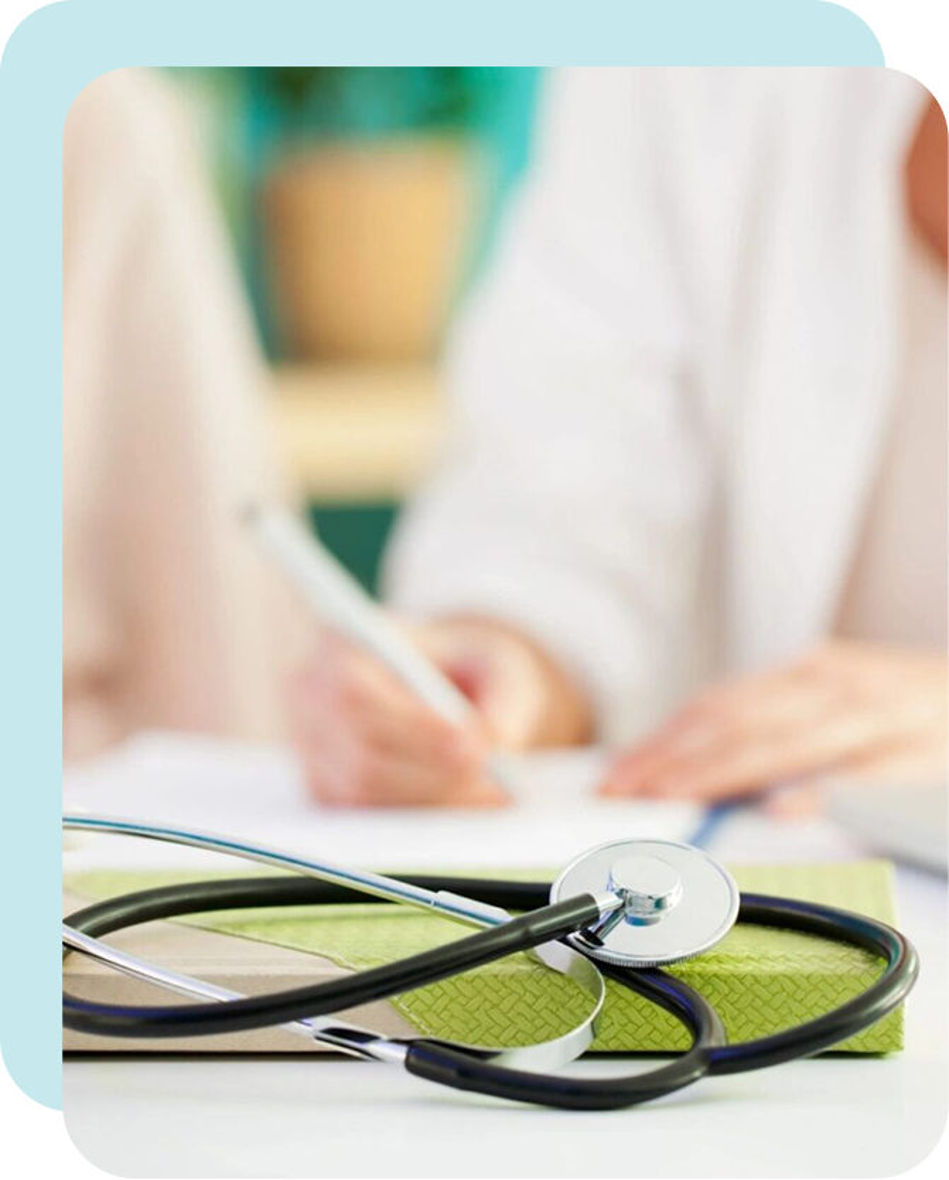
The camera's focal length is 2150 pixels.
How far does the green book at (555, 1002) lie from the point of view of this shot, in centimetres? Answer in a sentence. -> The green book at (555, 1002) has a depth from the camera of 52.6 centimetres.
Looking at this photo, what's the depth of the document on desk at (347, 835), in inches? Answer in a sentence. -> Relative to the camera, the document on desk at (347, 835) sits at a depth of 31.7 inches.
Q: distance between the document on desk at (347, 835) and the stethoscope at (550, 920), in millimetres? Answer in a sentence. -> From the document on desk at (347, 835) to the stethoscope at (550, 920) it is 308 millimetres.
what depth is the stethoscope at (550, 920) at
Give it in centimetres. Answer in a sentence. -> From the viewpoint of this photo, the stethoscope at (550, 920) is 50.4 centimetres away.
